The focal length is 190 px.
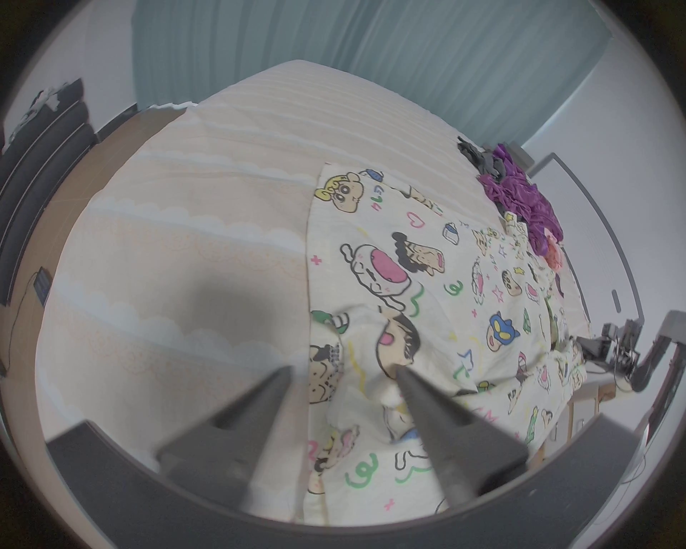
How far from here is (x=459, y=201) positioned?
0.271 metres

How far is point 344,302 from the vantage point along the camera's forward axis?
4.55 inches

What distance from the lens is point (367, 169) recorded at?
200mm

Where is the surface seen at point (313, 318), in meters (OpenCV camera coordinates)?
(-0.018, 0.027, 0.111)

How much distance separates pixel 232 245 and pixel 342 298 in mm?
82

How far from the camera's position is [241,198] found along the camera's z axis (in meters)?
0.133

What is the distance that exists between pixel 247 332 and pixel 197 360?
0.032 meters

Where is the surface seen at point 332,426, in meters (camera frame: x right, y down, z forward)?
(-0.005, 0.085, 0.086)

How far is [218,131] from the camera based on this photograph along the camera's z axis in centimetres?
16.3

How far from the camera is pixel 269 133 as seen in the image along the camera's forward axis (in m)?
0.187

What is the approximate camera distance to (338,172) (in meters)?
0.180

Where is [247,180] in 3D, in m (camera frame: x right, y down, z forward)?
(-0.084, -0.083, 0.143)

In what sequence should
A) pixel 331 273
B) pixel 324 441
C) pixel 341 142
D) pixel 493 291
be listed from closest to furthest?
pixel 324 441
pixel 331 273
pixel 493 291
pixel 341 142

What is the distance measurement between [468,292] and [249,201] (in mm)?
218

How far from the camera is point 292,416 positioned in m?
0.082

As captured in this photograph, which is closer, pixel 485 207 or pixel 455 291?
pixel 455 291

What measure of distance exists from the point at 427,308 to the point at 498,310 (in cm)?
13.4

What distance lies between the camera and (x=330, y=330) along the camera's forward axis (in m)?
0.108

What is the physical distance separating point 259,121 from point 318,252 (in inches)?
8.81

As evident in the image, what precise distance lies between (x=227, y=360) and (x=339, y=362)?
63 millimetres

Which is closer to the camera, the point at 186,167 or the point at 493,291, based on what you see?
the point at 186,167

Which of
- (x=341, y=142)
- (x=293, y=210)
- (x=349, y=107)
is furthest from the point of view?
(x=349, y=107)

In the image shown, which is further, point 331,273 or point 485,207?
point 485,207
